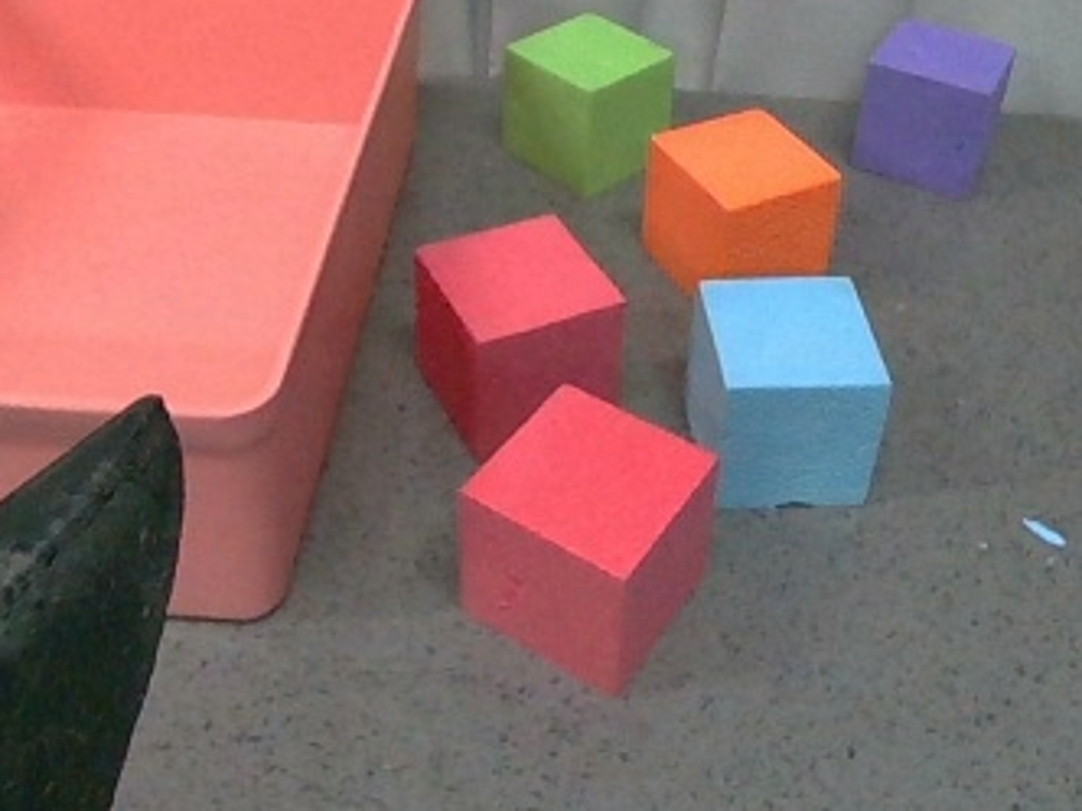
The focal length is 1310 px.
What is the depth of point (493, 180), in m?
0.653
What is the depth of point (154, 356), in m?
0.524
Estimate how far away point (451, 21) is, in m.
0.723
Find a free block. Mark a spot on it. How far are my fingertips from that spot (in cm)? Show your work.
Where the fingertips would meet: at (708, 485), depth ≈ 10.2 cm
Free block: at (584, 519), depth ≈ 38.9 cm
Ahead = object depth − fingertip depth = 38.9 − 10.2 = 28.7 cm
Right of the fingertips ≈ -1.2 cm
Down from the fingertips ≈ 7.1 cm
Total distance = √(ahead² + right² + down²) = √(28.7² + (-1.2)² + 7.1²) = 29.6 cm
